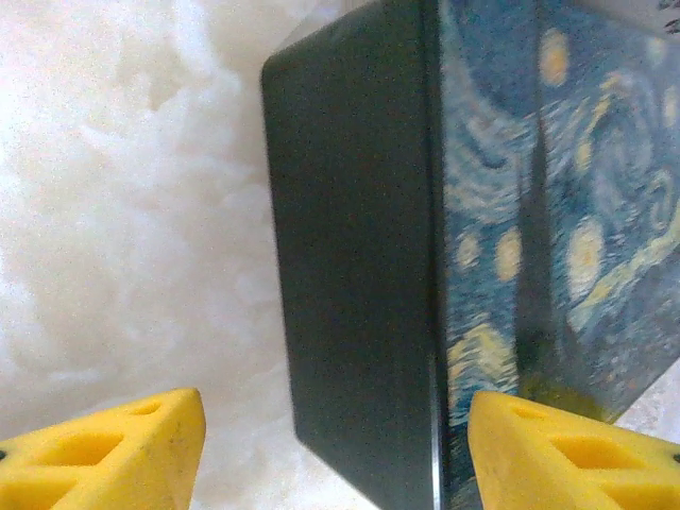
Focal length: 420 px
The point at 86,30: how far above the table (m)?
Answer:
0.000
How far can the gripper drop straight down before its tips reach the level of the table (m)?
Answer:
0.084
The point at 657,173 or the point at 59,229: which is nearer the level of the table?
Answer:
point at 59,229
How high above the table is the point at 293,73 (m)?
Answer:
0.026
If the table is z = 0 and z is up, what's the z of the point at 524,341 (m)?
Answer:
0.087
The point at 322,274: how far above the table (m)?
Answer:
0.035
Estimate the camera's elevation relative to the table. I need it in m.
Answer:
0.154
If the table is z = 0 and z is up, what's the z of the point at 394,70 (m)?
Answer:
0.075
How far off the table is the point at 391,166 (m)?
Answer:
0.073
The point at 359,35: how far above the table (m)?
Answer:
0.062
